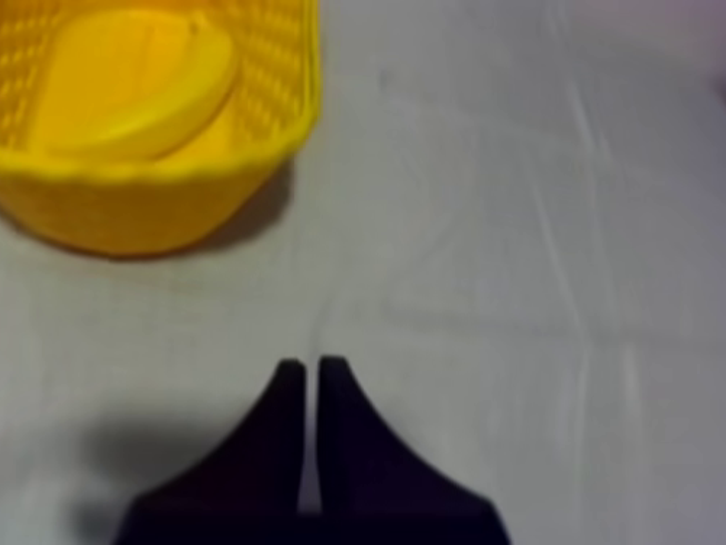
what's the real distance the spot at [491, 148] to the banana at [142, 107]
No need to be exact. about 23 cm
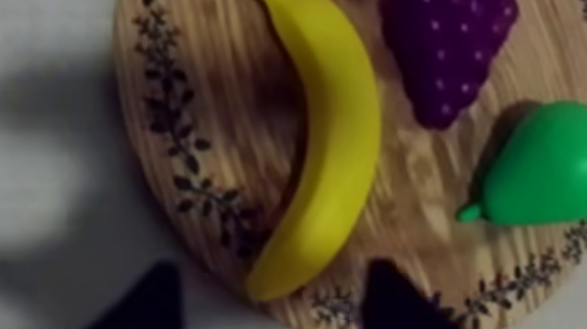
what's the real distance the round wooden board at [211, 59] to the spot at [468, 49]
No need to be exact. about 12 cm
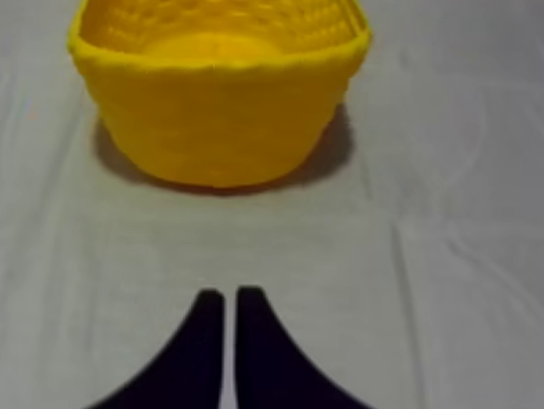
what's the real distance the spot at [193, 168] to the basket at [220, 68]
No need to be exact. about 8 cm
